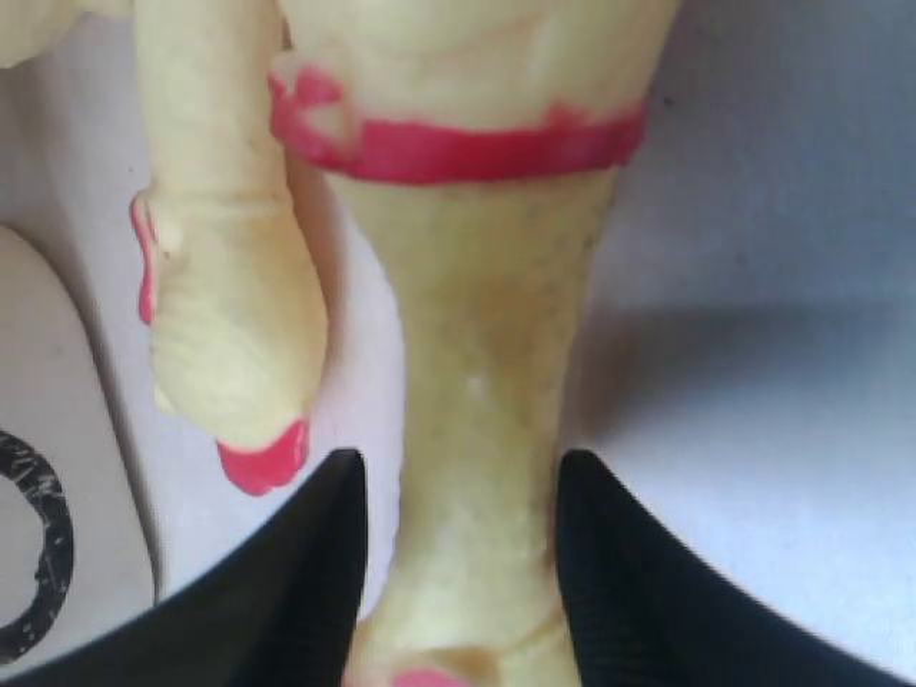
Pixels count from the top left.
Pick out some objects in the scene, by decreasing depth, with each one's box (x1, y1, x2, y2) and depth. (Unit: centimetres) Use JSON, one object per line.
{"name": "white plastic object", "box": [0, 228, 153, 680], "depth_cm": 20.5}
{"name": "yellow rubber chicken toy", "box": [272, 0, 678, 687], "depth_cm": 8.3}

